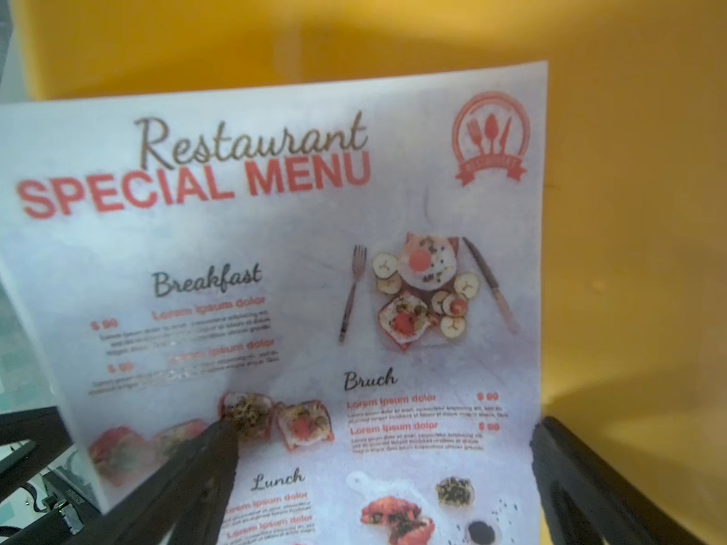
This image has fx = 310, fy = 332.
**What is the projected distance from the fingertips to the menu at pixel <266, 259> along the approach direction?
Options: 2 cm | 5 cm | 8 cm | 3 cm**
2 cm

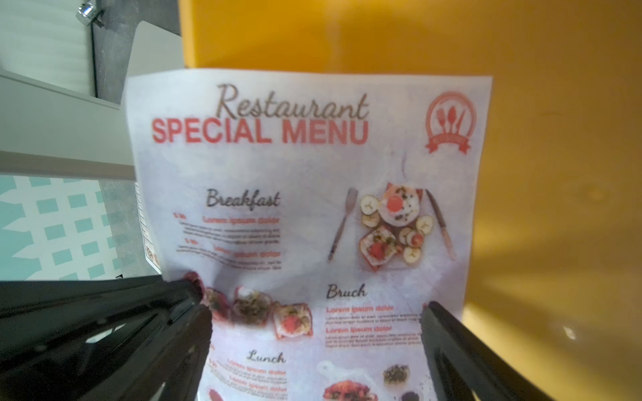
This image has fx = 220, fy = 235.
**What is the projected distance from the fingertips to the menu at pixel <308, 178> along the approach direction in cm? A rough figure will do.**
2 cm

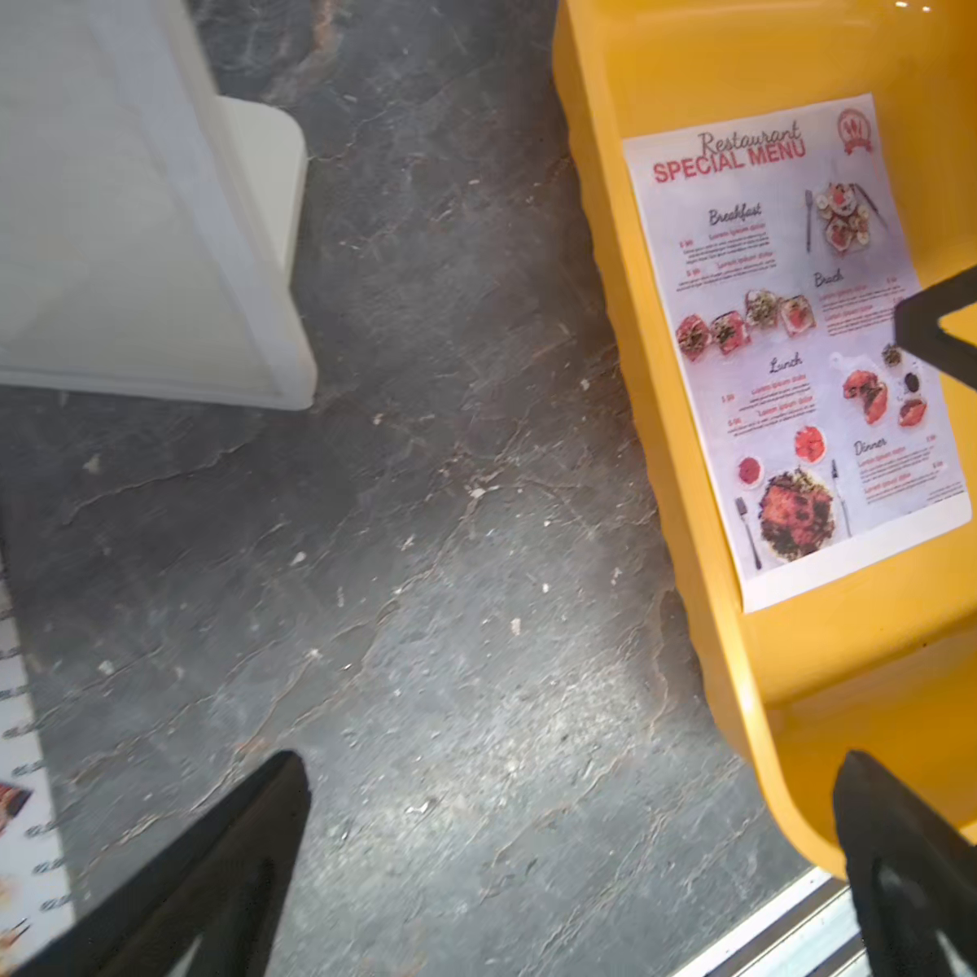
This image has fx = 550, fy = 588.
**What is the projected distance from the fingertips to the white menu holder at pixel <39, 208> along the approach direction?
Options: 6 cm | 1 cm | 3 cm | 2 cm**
6 cm

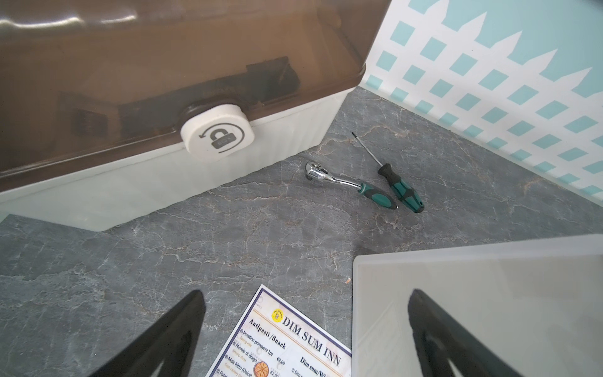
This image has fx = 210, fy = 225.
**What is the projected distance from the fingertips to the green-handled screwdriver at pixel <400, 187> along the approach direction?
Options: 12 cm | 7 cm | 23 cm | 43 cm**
23 cm

